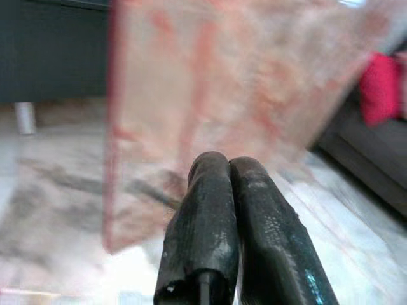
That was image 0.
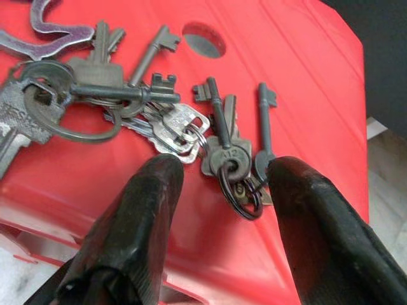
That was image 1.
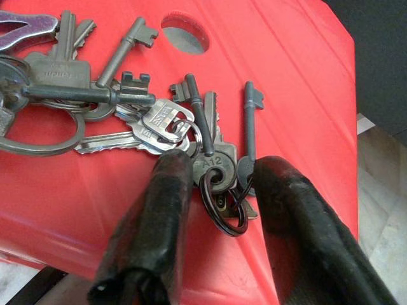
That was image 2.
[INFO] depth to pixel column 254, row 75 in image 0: 0.432 m
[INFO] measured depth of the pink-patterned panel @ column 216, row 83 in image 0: 0.376 m
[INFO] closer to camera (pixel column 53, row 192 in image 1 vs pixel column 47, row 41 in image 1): pixel column 53, row 192 in image 1
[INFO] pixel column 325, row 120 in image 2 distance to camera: 0.159 m
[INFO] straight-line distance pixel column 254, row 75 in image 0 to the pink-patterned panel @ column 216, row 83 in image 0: 0.092 m
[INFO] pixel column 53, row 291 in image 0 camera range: 0.692 m
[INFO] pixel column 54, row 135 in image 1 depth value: 0.102 m
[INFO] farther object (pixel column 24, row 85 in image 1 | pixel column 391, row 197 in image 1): pixel column 391, row 197 in image 1
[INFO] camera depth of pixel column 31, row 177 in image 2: 0.089 m
